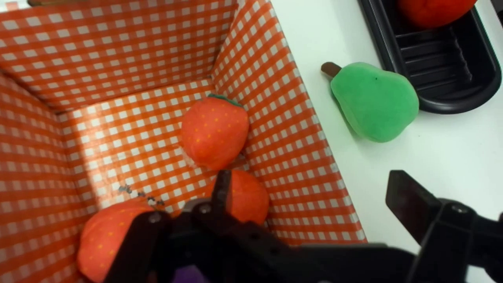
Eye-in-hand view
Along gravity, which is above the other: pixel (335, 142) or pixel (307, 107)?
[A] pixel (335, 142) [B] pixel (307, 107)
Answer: [B]
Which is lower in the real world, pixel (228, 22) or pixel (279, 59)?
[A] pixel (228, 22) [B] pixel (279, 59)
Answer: [A]
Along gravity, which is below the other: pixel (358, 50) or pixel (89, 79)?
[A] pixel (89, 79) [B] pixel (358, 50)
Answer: [B]
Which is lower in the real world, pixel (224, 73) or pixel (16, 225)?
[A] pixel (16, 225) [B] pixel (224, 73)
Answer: [B]
